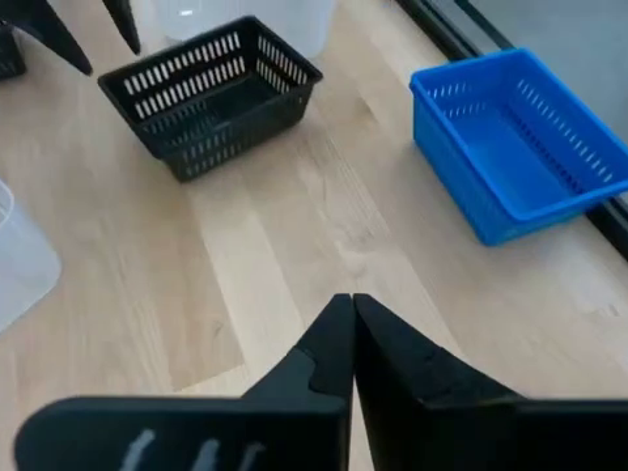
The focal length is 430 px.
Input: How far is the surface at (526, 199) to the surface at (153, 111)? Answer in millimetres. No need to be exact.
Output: About 333 mm.
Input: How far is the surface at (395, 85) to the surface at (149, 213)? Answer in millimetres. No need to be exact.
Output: About 267 mm.
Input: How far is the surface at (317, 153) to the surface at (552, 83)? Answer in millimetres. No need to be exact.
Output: About 199 mm.
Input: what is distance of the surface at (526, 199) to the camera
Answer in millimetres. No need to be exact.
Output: About 346 mm.
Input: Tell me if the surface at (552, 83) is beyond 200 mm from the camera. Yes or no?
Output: Yes.
